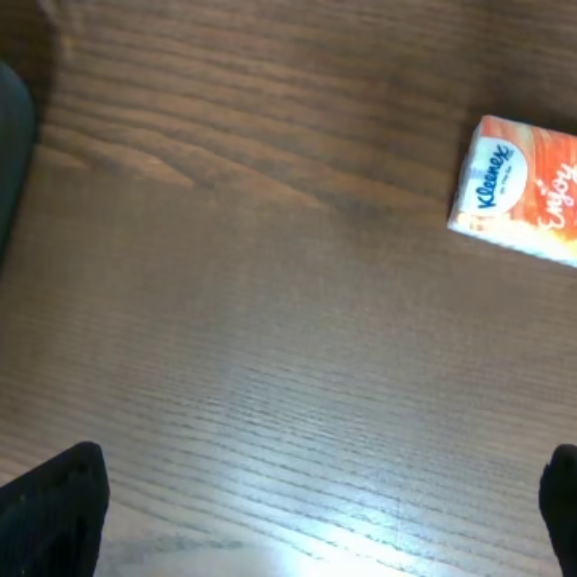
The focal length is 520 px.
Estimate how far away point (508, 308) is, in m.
0.26
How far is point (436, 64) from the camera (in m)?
0.27
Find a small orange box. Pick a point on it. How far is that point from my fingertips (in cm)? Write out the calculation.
Where the fingertips would meet: at (315, 474), depth ≈ 9.5 cm
Small orange box: at (547, 181), depth ≈ 23.0 cm
Ahead = object depth - fingertip depth = 23.0 - 9.5 = 13.5 cm
Right of the fingertips ≈ 10.1 cm
Down from the fingertips ≈ -8.2 cm
Straight-line distance = √(ahead² + right² + down²) = √(13.5² + 10.1² + (-8.2)²) = 18.7 cm
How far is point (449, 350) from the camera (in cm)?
26.6
